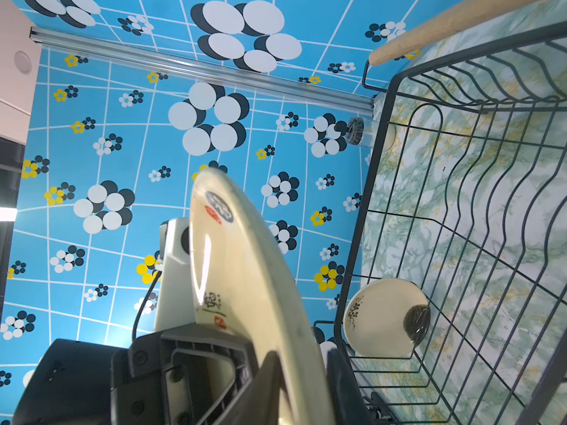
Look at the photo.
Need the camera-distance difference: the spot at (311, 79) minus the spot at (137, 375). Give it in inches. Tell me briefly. The gap is 24.7 in.
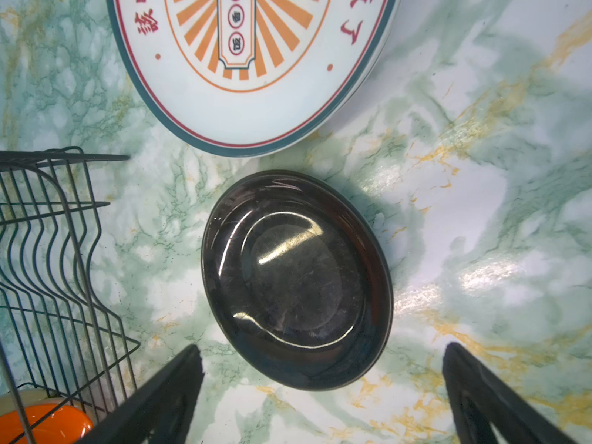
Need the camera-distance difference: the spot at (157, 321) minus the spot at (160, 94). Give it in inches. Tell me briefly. The gap is 5.0 in.
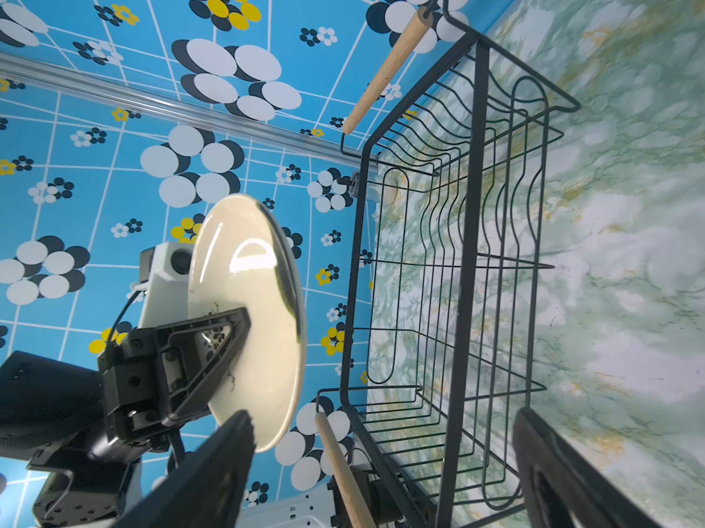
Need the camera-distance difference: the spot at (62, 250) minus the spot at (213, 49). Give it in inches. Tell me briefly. The gap is 3.9 in.
